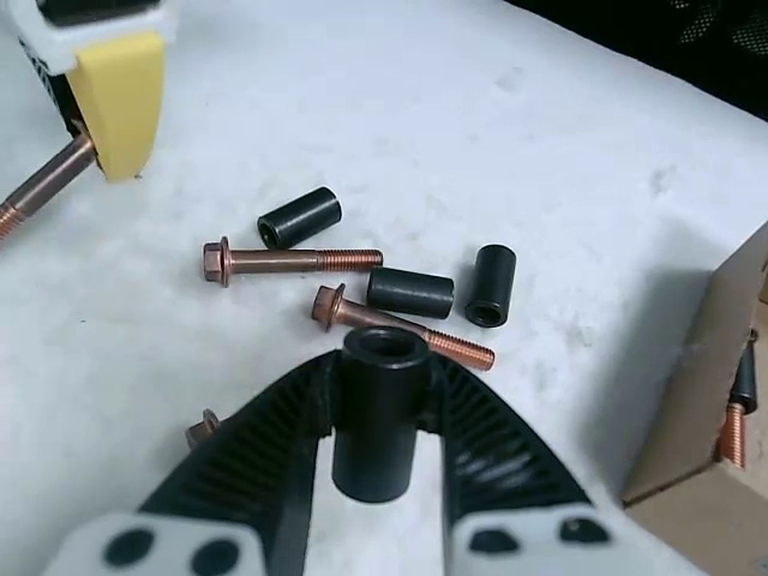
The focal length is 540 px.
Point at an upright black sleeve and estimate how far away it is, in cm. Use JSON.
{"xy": [381, 420], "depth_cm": 12.3}
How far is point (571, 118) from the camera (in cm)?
32.7
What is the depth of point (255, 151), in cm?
26.2
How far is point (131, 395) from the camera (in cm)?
18.3
